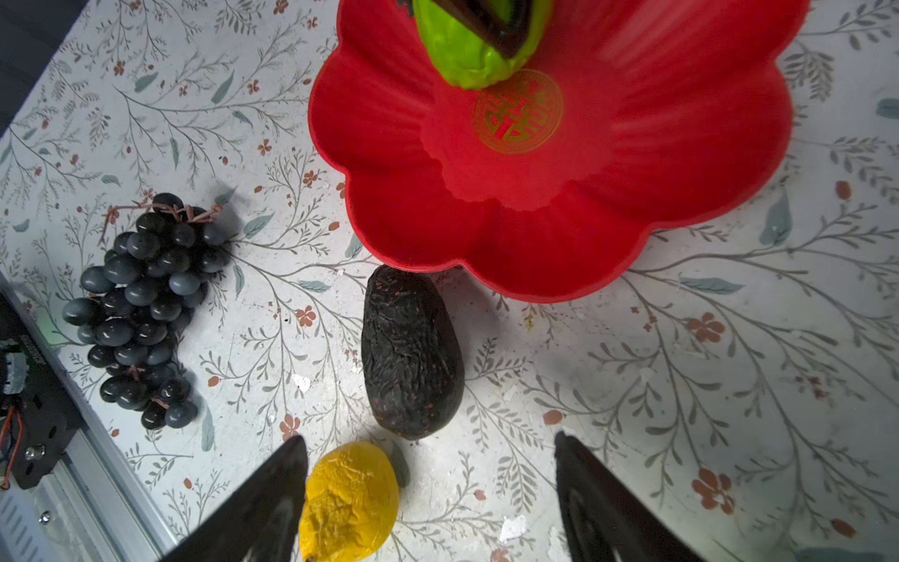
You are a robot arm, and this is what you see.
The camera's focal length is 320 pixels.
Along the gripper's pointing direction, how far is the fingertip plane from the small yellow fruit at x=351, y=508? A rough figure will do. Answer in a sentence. Measured along the approach axis, the fingertips are short of the small yellow fruit at x=351, y=508 by 30 millimetres.
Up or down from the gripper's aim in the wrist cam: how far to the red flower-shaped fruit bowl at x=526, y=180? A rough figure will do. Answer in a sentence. The gripper's vertical error to the red flower-shaped fruit bowl at x=526, y=180, expressed in its own frame, is 46 millimetres up.
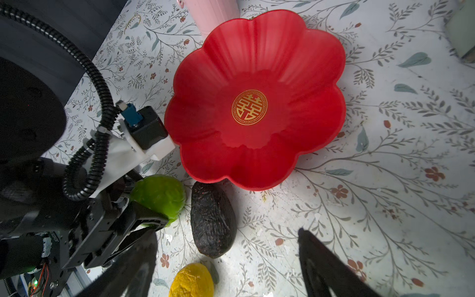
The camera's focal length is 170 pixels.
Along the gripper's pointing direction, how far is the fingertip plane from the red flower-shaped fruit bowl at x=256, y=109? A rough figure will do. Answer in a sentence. Measured along the approach axis, the fingertips are short of the red flower-shaped fruit bowl at x=256, y=109 by 201 millimetres.
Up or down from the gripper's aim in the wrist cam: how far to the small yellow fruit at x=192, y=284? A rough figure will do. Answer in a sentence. The gripper's vertical error to the small yellow fruit at x=192, y=284, expressed in its own frame, is 135 millimetres down.
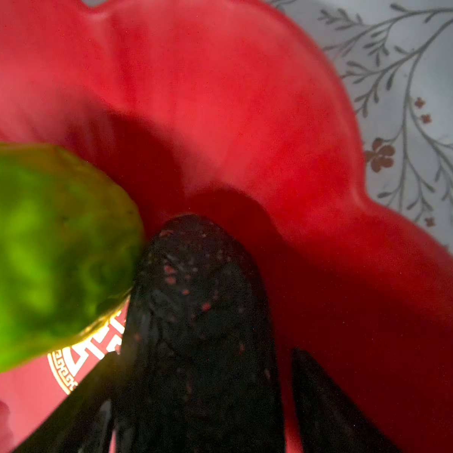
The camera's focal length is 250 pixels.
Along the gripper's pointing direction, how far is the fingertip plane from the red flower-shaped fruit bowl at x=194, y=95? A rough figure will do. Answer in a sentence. Measured along the approach axis, the fingertips are short of the red flower-shaped fruit bowl at x=194, y=95 by 30 millimetres.
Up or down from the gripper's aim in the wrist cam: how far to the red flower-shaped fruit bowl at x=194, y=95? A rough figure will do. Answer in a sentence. The gripper's vertical error to the red flower-shaped fruit bowl at x=194, y=95, expressed in its own frame, is 84 millimetres up.
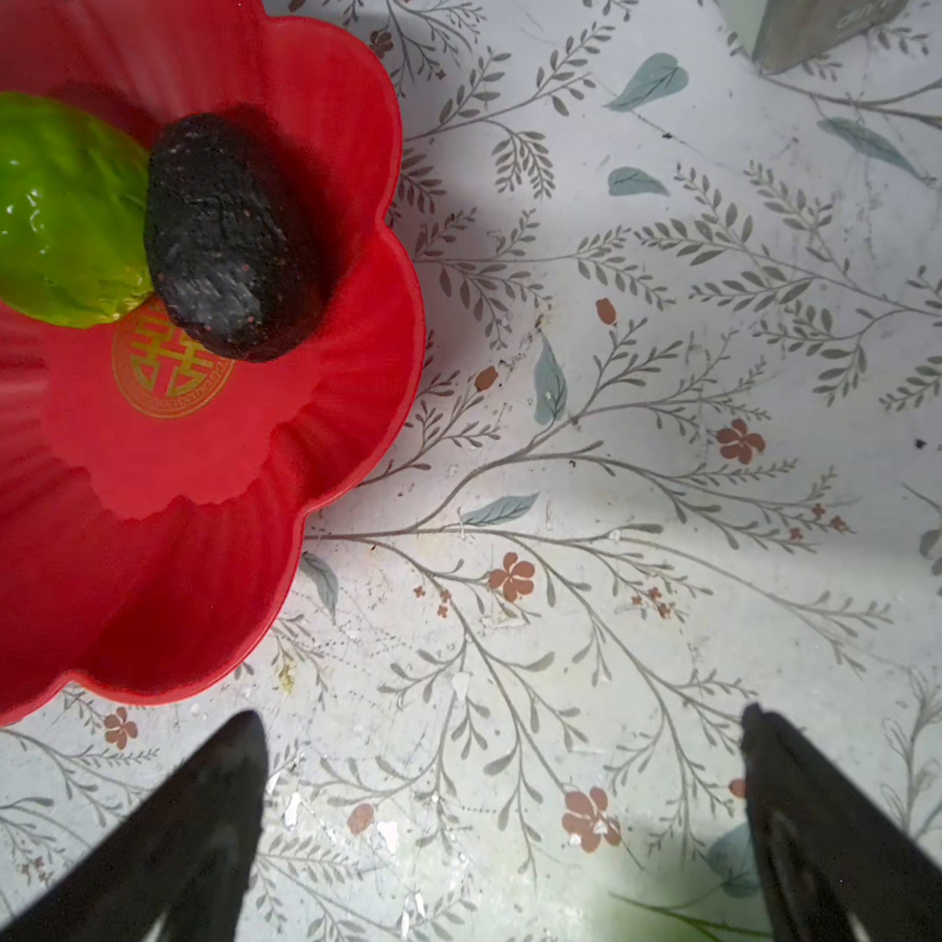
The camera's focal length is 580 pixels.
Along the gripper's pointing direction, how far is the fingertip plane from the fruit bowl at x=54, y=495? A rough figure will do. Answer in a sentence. Measured along the approach axis, the fingertips are short of the fruit bowl at x=54, y=495 by 136 millimetres.
